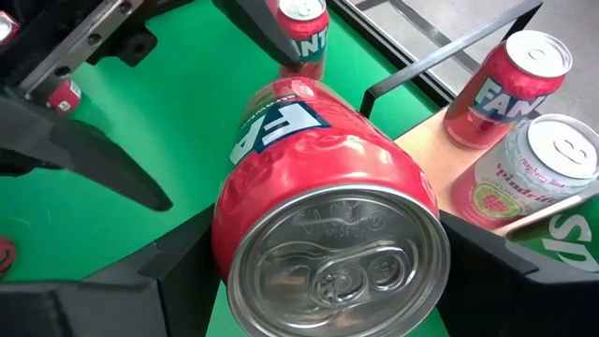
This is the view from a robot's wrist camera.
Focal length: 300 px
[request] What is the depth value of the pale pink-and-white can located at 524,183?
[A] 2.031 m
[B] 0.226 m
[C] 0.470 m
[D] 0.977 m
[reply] B
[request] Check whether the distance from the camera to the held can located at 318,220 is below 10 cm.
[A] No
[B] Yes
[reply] B
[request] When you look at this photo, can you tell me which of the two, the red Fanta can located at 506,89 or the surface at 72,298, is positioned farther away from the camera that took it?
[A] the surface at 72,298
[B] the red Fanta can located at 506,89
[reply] B
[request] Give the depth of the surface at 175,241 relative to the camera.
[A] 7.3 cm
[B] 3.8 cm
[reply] A
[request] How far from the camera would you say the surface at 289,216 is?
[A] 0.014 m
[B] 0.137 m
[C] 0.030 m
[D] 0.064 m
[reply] D
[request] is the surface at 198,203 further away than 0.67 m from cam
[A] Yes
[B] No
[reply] B
